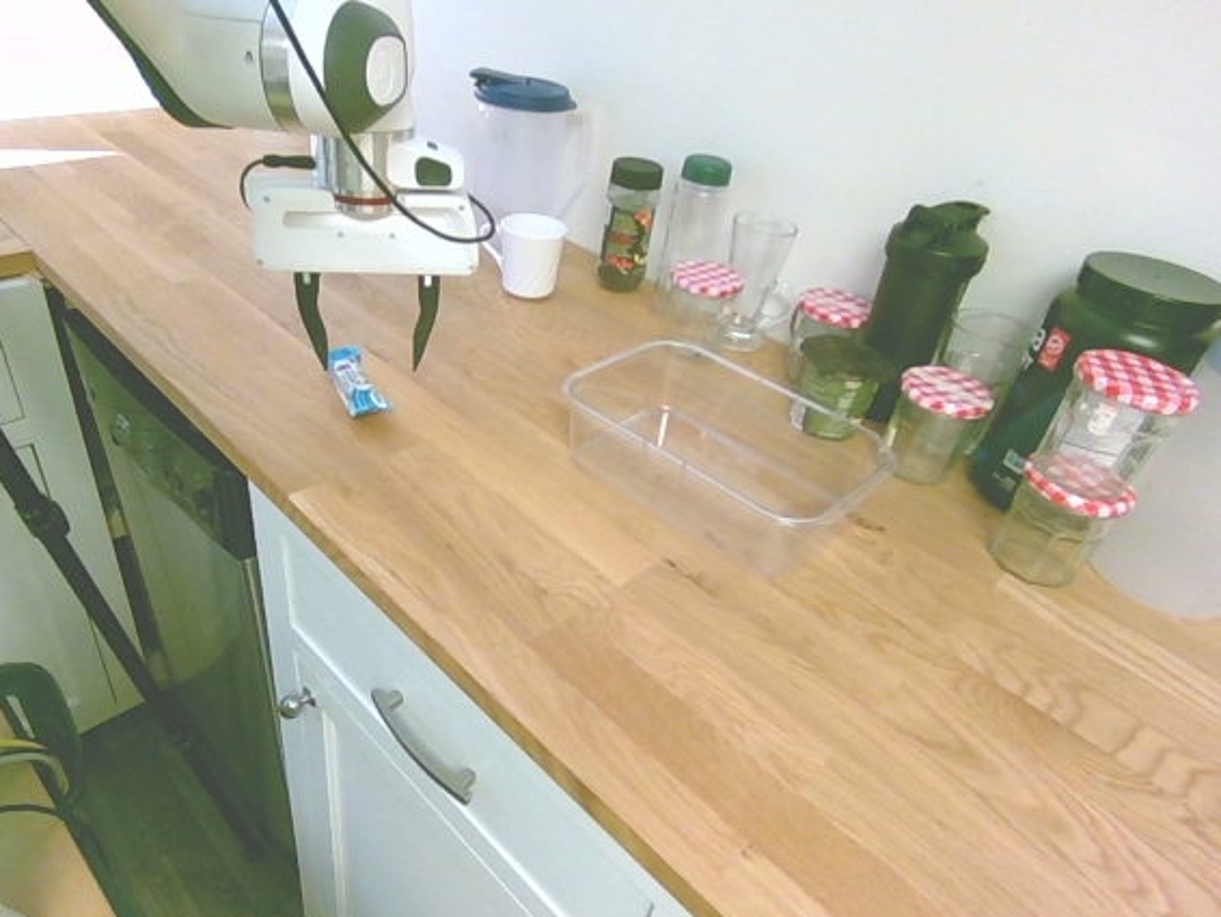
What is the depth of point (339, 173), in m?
0.690
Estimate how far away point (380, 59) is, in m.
0.594
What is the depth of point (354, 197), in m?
0.712
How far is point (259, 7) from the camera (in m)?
0.564
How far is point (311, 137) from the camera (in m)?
0.693
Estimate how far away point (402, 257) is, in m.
0.754
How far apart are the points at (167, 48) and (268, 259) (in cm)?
19.7
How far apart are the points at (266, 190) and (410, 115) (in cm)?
13.7
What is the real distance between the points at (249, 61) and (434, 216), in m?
0.206
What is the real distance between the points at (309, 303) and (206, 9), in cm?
25.5
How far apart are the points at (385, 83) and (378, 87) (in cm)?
1.0
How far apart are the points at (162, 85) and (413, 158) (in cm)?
19.1
